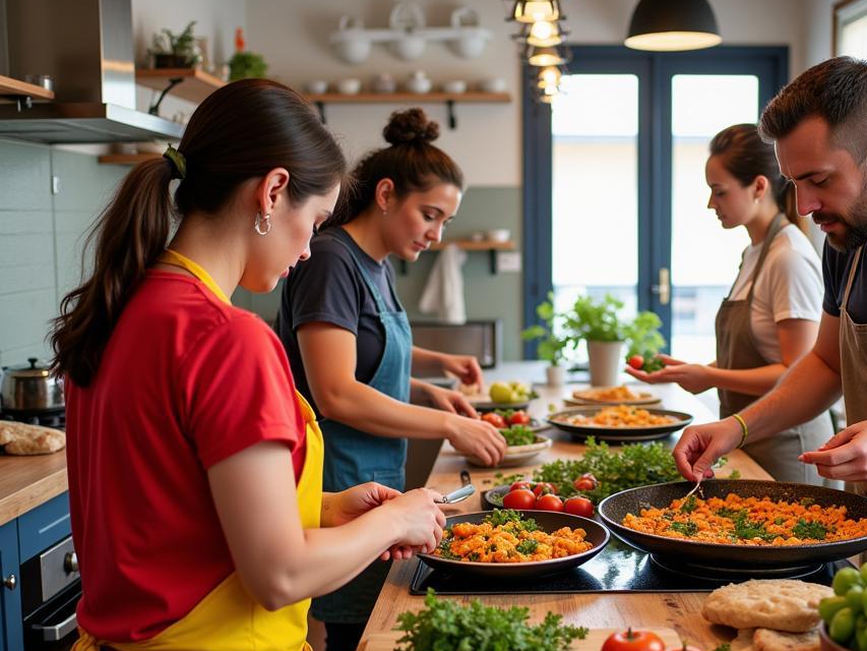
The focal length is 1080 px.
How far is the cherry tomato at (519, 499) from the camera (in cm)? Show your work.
Endpoints: (502, 499), (536, 499)
Real size ≈ 7.0 cm
Size in pixels = 536 - 502 = 34 px
Distance from the camera = focal length · real size / size in pixels = 1080 · 7.0 / 34 = 222.4 cm
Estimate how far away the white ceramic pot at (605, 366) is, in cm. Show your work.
Endpoints: (605, 341), (605, 387)
Real size ≈ 19.2 cm
Size in pixels = 387 - 341 = 46 px
Distance from the camera = focal length · real size / size in pixels = 1080 · 19.2 / 46 = 450.8 cm
